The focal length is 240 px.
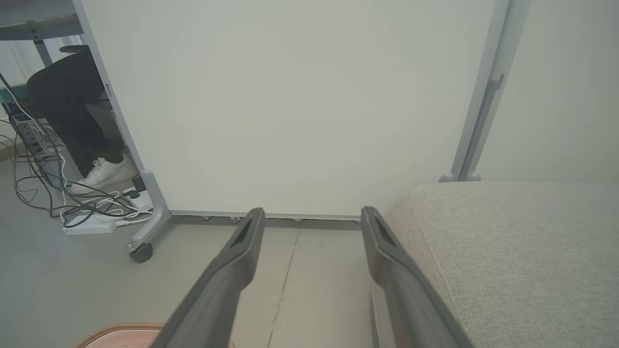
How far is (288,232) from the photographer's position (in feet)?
2.842

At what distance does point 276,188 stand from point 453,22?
24.31 inches

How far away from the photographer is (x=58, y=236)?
88.2cm

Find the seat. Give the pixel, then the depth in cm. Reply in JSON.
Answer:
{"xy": [507, 251], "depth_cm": 26.1}

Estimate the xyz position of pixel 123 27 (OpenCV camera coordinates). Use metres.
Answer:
(-0.461, -0.411, 0.566)

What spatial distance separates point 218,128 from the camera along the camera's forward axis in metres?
0.685

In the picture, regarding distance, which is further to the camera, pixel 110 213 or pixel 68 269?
pixel 110 213

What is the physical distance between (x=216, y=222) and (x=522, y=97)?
40.44 inches

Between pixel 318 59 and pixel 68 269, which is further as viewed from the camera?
pixel 68 269

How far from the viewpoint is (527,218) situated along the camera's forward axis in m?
0.303

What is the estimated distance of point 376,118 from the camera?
0.634 m

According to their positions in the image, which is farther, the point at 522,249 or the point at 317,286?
the point at 317,286

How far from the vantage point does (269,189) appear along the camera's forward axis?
2.560 ft

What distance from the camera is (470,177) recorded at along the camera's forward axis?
2.268 feet

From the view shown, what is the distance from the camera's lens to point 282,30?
545 mm

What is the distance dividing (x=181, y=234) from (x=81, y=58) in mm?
1025

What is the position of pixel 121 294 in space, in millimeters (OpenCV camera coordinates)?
(-530, 284, 657)

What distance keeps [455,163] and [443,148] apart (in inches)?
2.41
